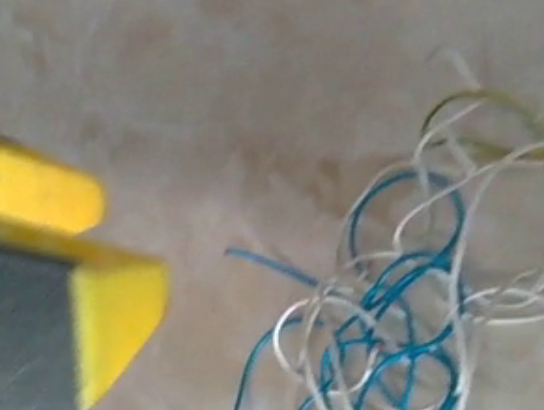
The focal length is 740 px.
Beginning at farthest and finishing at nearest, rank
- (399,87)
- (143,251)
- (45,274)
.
(143,251)
(399,87)
(45,274)

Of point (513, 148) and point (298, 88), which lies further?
point (298, 88)

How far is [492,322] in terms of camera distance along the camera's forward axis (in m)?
0.242

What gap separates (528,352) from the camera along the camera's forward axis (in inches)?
9.23

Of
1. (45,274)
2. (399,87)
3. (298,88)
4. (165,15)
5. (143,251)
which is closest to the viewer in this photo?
(45,274)

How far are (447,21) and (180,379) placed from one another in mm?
174

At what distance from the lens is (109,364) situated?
163 millimetres

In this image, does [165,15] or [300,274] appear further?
[165,15]

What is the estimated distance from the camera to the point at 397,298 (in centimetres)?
26.0

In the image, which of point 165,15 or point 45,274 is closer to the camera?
point 45,274

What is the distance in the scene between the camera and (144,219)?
32.7 centimetres

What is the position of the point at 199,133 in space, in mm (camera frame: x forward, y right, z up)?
(321, -32, 31)

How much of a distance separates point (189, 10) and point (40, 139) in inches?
4.07

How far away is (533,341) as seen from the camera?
0.234 meters

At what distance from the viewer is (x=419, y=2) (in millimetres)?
279

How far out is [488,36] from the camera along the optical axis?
26.3 centimetres

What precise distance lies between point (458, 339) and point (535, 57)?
9.9 cm

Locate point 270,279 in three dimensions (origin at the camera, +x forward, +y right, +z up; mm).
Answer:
(289, -1, -29)

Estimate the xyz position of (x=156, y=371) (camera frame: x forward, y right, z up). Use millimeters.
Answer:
(307, -49, -70)

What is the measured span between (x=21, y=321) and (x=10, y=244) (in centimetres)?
1.6

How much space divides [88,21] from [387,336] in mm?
222

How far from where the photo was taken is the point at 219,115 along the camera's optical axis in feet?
1.041

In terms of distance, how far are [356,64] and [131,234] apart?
0.124 metres
